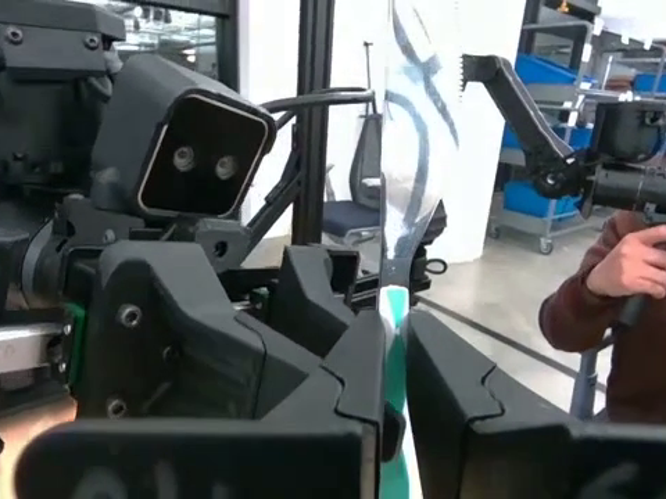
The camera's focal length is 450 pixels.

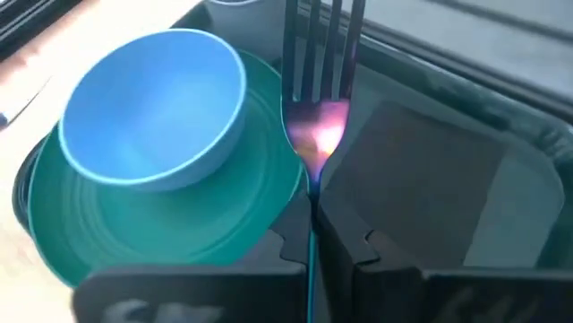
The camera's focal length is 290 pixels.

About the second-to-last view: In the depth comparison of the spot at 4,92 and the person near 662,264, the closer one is the spot at 4,92.
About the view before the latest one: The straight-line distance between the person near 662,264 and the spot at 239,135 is 47.6cm.
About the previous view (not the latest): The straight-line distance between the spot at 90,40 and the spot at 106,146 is 6.4cm.
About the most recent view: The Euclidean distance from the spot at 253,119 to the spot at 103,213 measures 16.3cm.
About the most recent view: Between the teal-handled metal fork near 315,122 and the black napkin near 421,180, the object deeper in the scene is the black napkin.
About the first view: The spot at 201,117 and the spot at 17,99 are 9.1cm apart.
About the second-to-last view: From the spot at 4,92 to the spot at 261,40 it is 329.5cm.
